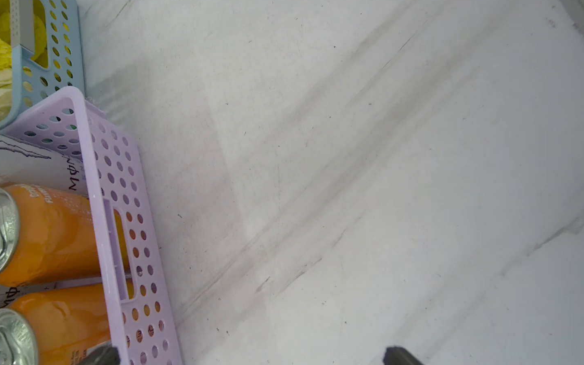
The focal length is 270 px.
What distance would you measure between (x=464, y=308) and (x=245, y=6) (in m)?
0.31

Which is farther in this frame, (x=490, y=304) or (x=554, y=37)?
(x=554, y=37)

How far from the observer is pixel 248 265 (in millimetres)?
230

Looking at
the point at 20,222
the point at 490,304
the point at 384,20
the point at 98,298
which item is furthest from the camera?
the point at 384,20

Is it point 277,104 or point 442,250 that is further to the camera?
point 277,104

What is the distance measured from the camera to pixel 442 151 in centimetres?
22.9

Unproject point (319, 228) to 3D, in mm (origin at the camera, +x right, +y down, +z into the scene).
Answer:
(21, 36, 229)

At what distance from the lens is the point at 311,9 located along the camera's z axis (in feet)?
0.89

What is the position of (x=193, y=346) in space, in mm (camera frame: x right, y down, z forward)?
(-88, 135, 222)

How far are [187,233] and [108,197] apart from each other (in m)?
0.08

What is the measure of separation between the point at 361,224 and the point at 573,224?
132 millimetres

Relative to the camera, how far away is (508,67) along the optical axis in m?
0.24

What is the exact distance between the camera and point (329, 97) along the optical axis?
25.1cm

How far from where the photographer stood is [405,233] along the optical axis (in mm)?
220

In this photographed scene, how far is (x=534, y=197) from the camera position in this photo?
21.5 cm

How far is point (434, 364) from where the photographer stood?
0.20 m

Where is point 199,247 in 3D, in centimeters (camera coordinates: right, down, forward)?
(-8.6, 5.6, 23.9)

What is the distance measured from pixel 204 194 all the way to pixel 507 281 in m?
0.24

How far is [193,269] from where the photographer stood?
236 millimetres

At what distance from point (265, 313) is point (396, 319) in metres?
0.10

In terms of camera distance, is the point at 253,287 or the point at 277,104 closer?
the point at 253,287

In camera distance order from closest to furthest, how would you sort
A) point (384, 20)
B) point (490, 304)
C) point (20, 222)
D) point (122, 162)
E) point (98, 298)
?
point (20, 222)
point (98, 298)
point (490, 304)
point (122, 162)
point (384, 20)

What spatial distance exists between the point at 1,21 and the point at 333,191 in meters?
0.35
